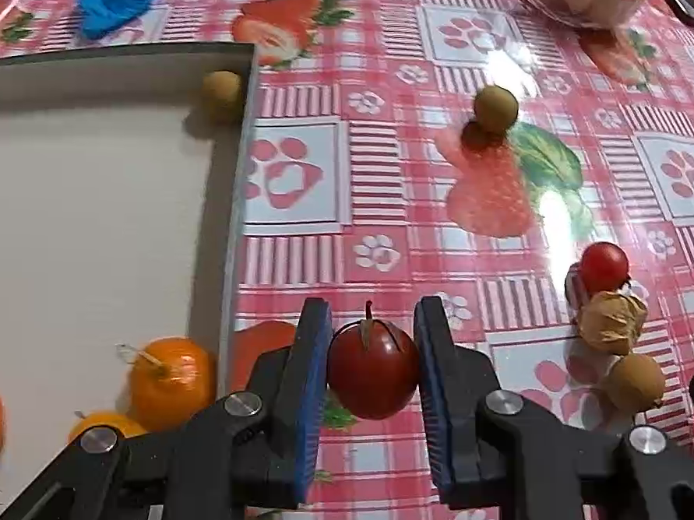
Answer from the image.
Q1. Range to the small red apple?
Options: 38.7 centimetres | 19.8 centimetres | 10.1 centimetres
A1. 10.1 centimetres

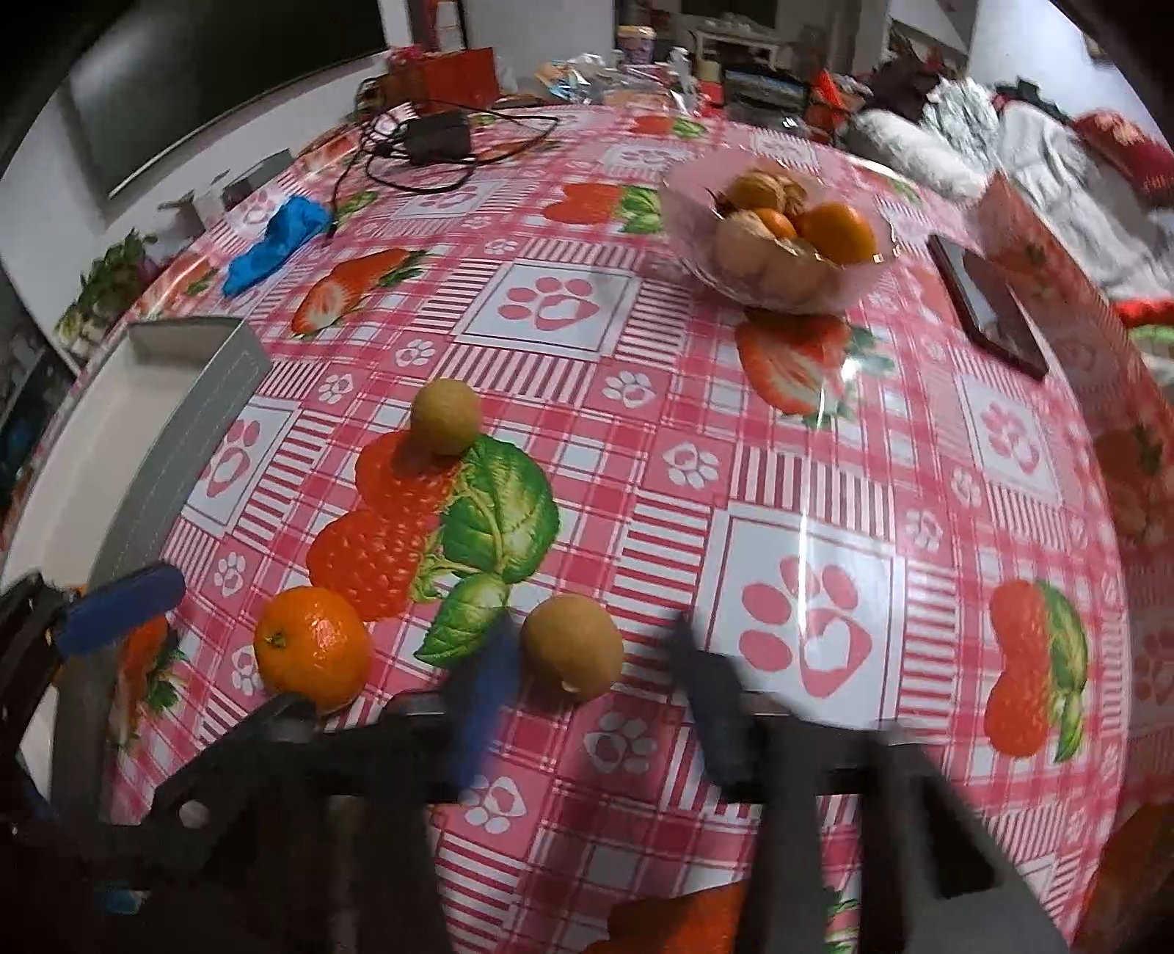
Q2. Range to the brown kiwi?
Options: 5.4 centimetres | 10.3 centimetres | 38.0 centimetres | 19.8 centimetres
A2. 10.3 centimetres

